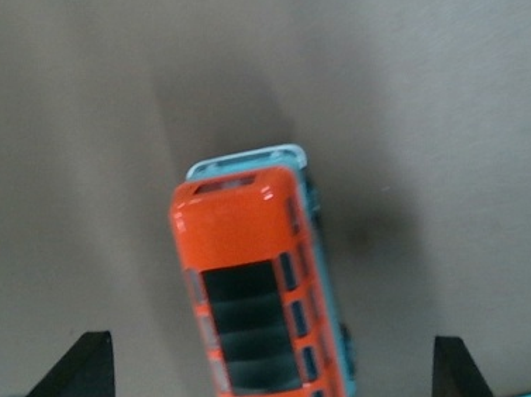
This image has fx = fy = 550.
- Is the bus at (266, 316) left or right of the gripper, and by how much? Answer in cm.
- Approximately 0.6 cm to the left.
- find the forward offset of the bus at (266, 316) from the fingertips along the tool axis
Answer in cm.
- 2.9 cm or so.
